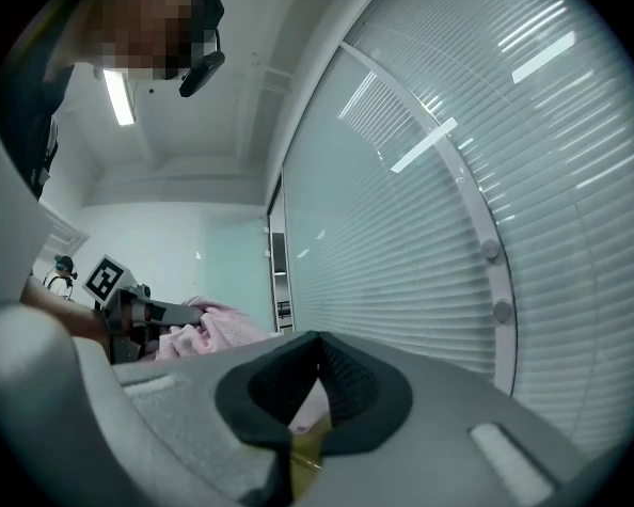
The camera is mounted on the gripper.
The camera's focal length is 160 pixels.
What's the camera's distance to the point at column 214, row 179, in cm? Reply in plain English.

The range from the camera to the point at column 214, row 179 is 225.4 cm.

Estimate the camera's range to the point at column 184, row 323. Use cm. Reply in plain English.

The point at column 184, row 323 sits 16.8 cm from the camera.

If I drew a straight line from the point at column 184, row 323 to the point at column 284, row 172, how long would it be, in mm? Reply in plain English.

The point at column 184, row 323 and the point at column 284, row 172 sit about 1557 mm from each other.

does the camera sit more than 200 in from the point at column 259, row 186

No

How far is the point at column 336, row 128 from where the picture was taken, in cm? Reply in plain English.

Measured from the camera, the point at column 336, row 128 is 65.2 cm away.

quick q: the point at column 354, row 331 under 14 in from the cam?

No

